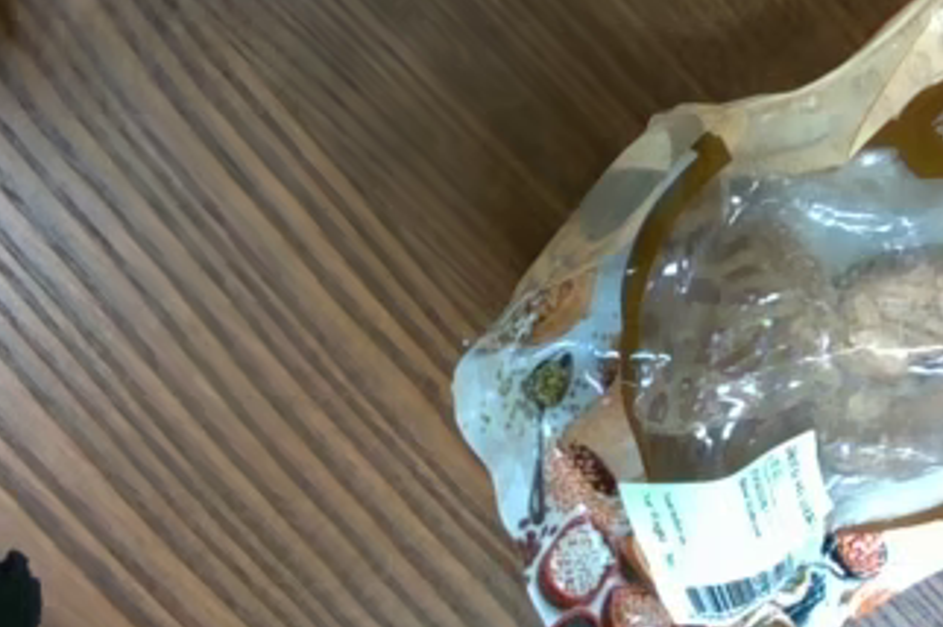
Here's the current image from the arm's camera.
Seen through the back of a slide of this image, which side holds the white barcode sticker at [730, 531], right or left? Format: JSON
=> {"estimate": "left"}
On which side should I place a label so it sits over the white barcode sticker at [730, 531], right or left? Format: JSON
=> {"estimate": "right"}
